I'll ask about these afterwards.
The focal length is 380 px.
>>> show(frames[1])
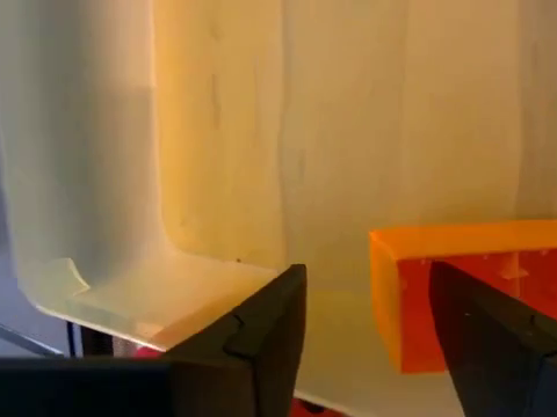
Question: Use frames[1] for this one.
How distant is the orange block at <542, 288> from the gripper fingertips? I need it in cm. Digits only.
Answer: 4.7

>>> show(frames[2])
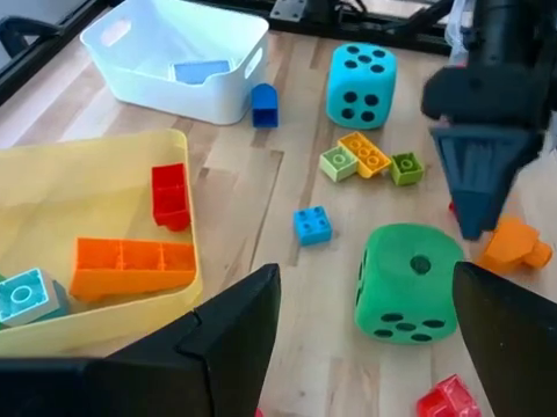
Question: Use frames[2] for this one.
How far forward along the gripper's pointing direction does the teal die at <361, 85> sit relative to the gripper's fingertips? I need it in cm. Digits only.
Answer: 37.6

